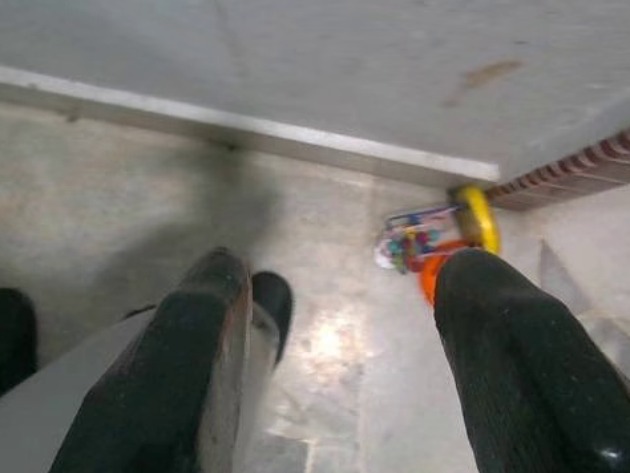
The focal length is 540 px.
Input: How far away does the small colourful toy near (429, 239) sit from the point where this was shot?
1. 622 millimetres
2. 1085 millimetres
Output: 1.
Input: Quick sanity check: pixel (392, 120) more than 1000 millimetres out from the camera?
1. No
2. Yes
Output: 1.
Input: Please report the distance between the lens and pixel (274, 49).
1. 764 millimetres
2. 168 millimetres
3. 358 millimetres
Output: 3.
